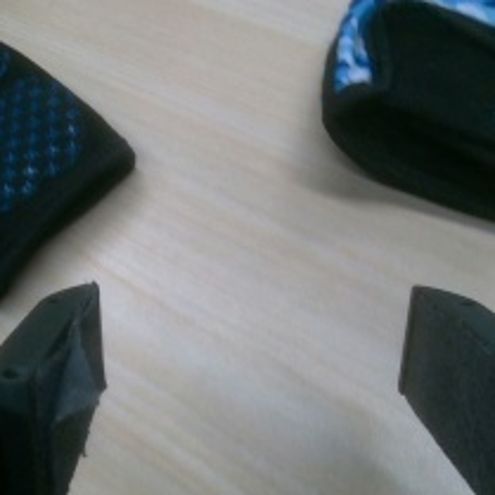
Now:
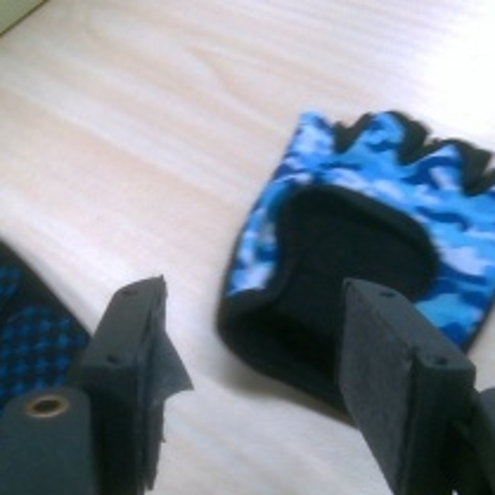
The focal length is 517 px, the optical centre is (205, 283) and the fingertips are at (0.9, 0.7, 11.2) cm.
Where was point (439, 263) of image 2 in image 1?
out of view
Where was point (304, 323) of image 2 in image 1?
[416, 113]
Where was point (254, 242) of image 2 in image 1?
[351, 48]
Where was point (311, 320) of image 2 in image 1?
[423, 111]
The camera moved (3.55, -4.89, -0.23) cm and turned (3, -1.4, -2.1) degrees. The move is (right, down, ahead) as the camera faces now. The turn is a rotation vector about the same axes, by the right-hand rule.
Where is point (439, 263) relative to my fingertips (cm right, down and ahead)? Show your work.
In image 1: out of view, so can't triangulate
Depth: about 16.4 cm
Right of the camera = (x - centre x) * depth / focal length = (439 - 205) * 16.4 / 517 = 7.4 cm
Down from the camera = (y - centre y) * depth / focal length = (263 - 283) * 16.4 / 517 = -0.6 cm
From the fingertips = (right, down, depth) - fingertips = (7.4, -0.6, 16.4) - (0.9, 0.7, 11.2) = (6.5, -1.3, 5.2) cm
Between the fingers? no
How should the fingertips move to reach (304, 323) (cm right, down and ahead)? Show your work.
In image 1: (416, 113)
Lens distortion: small
With the camera's turn undone = (416, 113) rotated by (-3, 1.4, 2.1) degrees = (433, 149)
Shift in y = 149 - 323 = -174 px
Pixels from centre = 149 - 283 = -134 px
Depth = (focal length * move down - pixels from centre * move ahead) / shift = (517 * (-4.89) - (-134) * (-0.23)) / (-174) = (-2528.13 - 30.82) / (-174) = -2558.95 / (-174) = 14.7 cm
Right of the camera = (x - centre x) * depth / focal length = (304 - 205) * 14.7 / 517 = 2.8 cm
Down from the camera = (y - centre y) * depth / focal length = (323 - 283) * 14.7 / 517 = 1.1 cm
From the fingertips = (right, down, depth) - fingertips = (2.8, 1.1, 14.7) - (0.9, 0.7, 11.2) = (1.9, 0.4, 3.5) cm
Between the fingers? no
